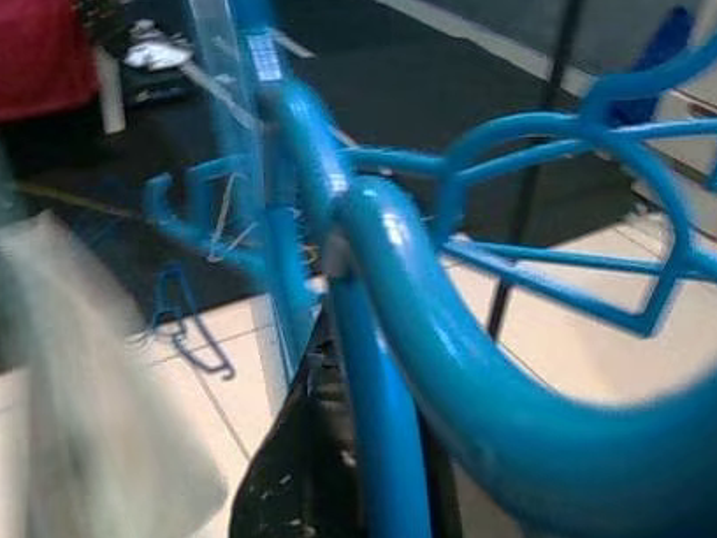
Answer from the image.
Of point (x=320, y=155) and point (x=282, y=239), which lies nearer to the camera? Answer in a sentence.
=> Of point (x=320, y=155) and point (x=282, y=239), the lower depth value goes to point (x=320, y=155).
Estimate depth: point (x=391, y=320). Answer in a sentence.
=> By my estimate, point (x=391, y=320) is 64mm from the camera.
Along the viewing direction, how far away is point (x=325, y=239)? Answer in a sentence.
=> By my estimate, point (x=325, y=239) is 72mm from the camera.
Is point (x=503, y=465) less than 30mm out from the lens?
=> No
